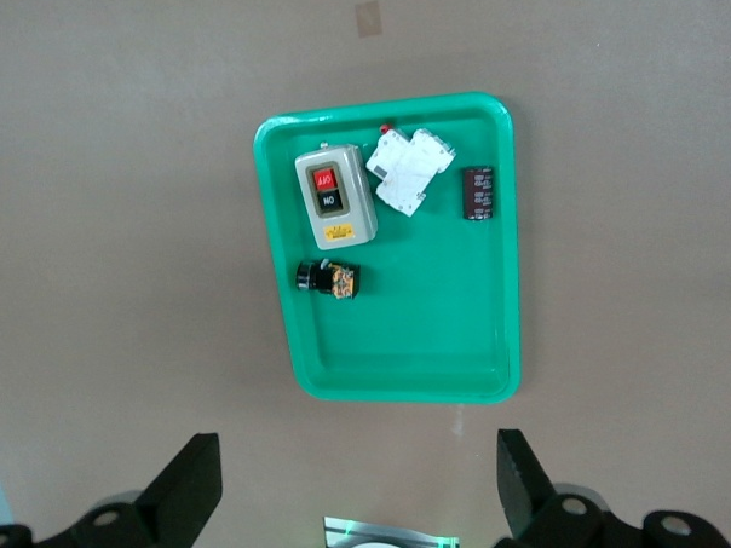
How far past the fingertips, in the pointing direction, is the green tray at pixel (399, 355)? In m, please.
About 0.391 metres.
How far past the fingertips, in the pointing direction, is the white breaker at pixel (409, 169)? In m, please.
About 0.302 metres.
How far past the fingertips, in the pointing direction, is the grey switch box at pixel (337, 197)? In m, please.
About 0.306 metres.
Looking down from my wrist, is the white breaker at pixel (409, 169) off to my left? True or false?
False
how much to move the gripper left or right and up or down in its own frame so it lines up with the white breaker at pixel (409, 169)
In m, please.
The alignment correction needed for the white breaker at pixel (409, 169) in the gripper's own frame is 0.028 metres to the right and 0.126 metres up.
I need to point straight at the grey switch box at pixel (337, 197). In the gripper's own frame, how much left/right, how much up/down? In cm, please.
To line the gripper up with the grey switch box at pixel (337, 197) in its own frame, it should move 4.3 centimetres to the left and 10.0 centimetres up.
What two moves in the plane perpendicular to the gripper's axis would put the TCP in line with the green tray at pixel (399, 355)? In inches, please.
Aligning the claw with the green tray at pixel (399, 355) in the tool frame takes 0.8 inches to the right and 3.2 inches down.
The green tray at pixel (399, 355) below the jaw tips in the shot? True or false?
False.
